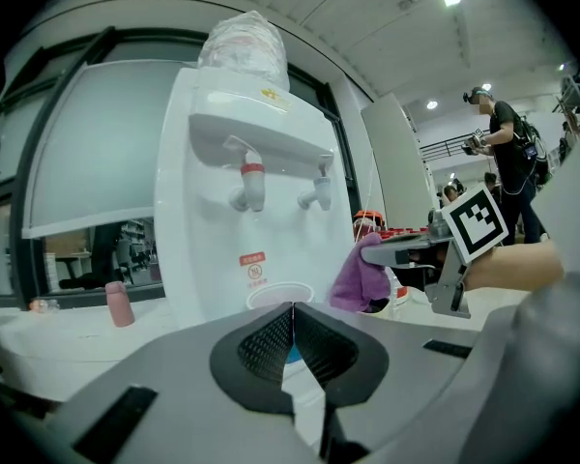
I need the depth offset of pixel 387,195 relative to pixel 266,148, please. Use cm. Number only. 102.4
Depth estimate for pixel 328,266, please. Use cm. Number only. 25.6
Of the two, the cup at 279,296 and pixel 331,164, which is closest to the camera? cup at 279,296
How distant is pixel 328,266 from the cup at 279,296, in cm? Number only. 11.8
Let me know the depth of pixel 416,189. Use cm. Number only. 102.1
what depth is pixel 261,113 at
Use cm. Number only. 15.8
Find the distance between pixel 283,310 and the camera. Use cm. Number only. 9.1
how far away is pixel 387,195 from pixel 261,113
Use cm. Number only. 144.3
